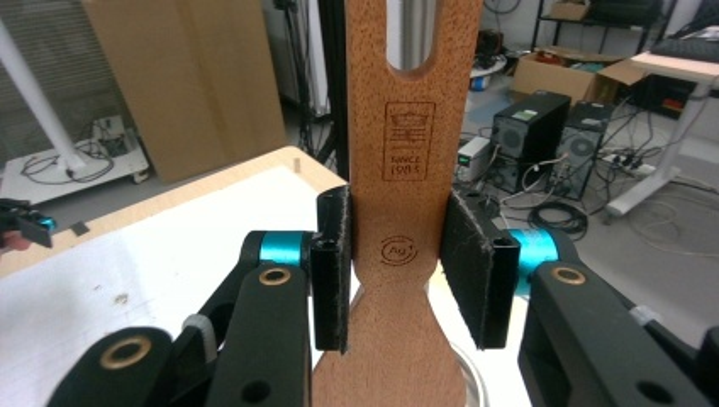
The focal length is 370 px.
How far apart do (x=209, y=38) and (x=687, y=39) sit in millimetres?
1904

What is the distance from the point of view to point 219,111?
6.292ft

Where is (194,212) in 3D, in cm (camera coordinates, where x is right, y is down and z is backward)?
(-29.3, 1.8, -65.2)

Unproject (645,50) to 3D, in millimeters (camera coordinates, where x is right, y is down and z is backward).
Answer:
(1753, -938, -2243)

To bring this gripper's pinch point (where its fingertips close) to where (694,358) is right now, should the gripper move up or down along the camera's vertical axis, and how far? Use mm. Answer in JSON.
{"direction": "down", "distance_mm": 17}

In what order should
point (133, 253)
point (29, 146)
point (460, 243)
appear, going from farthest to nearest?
point (29, 146) > point (133, 253) > point (460, 243)

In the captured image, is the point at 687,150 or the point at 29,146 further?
the point at 29,146

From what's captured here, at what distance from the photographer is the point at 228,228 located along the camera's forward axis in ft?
2.000

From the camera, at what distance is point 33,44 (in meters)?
1.933

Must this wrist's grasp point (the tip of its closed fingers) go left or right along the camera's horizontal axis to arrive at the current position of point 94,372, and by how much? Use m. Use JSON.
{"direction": "left", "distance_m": 0.043}

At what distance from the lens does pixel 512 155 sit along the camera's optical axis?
62.49 inches

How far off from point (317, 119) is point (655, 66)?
1.629 meters

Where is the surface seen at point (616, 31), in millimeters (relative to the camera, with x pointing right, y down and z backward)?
(1647, -1099, -2342)

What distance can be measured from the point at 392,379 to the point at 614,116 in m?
2.676

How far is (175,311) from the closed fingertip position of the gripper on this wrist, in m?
0.460

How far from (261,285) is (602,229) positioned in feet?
5.609

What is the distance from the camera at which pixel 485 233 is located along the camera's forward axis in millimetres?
76

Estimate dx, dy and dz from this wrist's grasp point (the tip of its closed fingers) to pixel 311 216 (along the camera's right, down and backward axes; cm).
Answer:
(-8.9, 1.6, -50.8)

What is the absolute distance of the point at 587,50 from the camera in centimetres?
253.1

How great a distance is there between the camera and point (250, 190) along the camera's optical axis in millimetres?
697

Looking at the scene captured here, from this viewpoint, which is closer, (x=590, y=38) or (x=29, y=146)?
(x=29, y=146)

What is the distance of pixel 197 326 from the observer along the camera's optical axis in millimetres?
64

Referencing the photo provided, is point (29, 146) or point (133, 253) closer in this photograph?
point (133, 253)

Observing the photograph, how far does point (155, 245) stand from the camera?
0.587m

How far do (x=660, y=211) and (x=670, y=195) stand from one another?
0.480ft

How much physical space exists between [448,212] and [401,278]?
0.88 inches

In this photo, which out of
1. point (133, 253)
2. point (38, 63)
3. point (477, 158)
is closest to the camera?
point (133, 253)
